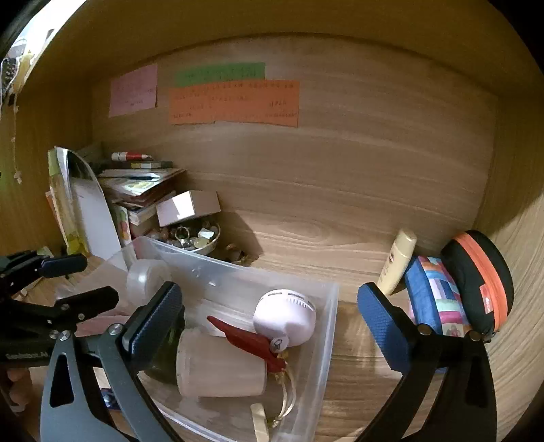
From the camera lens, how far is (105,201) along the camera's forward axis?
227mm

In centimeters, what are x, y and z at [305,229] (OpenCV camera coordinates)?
(5.7, 0.6, 31.6)

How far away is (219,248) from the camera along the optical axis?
324 millimetres

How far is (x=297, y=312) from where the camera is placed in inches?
7.00

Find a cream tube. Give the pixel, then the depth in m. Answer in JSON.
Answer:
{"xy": [398, 262], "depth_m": 0.244}

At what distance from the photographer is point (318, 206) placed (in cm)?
29.6

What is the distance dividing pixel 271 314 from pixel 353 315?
0.441ft

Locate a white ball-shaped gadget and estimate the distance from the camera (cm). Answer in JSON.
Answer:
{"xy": [289, 316], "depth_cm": 17.6}

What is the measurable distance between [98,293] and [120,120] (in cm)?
37.1

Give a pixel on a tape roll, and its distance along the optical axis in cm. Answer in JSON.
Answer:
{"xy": [146, 275], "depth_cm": 20.0}

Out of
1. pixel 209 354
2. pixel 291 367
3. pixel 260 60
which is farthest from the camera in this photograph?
pixel 260 60

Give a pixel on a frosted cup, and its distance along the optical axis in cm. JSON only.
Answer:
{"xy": [221, 367], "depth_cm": 12.9}

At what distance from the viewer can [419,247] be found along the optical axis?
0.27 meters

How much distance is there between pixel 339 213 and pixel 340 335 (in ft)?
0.55

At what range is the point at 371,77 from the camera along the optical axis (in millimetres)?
194

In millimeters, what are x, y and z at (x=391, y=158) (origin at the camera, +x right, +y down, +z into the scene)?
(164, -90, 236)

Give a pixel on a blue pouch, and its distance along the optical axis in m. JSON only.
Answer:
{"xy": [432, 292], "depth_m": 0.187}

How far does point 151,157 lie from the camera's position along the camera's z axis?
0.30 m

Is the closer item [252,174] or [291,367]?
[291,367]

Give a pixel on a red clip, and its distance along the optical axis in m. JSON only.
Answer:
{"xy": [248, 340], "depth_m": 0.145}

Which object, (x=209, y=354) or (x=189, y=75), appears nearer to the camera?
(x=209, y=354)

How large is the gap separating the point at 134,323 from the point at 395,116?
0.32 m

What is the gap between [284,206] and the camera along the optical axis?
30.8 cm
